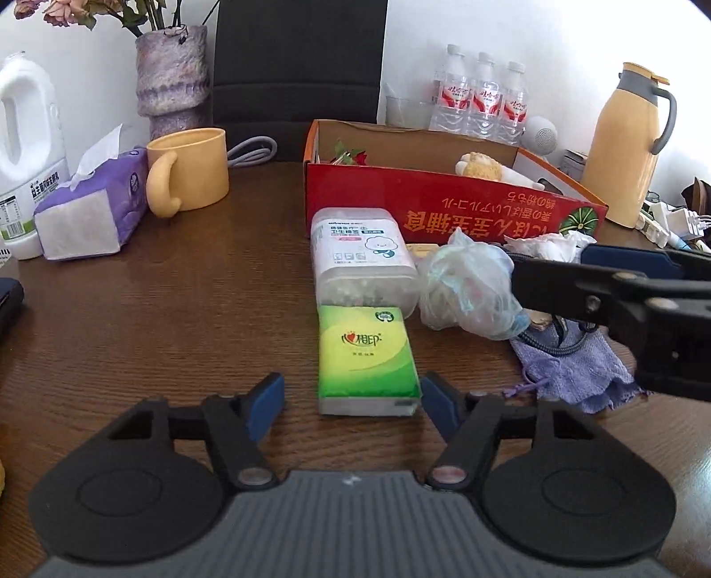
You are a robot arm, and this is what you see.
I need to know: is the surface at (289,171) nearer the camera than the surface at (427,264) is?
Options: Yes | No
No
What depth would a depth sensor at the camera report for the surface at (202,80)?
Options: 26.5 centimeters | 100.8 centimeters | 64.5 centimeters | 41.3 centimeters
41.3 centimeters
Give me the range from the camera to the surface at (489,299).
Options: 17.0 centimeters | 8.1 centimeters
17.0 centimeters
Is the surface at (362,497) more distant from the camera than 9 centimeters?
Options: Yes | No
No
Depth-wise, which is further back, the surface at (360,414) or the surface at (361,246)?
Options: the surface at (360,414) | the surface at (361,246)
the surface at (361,246)
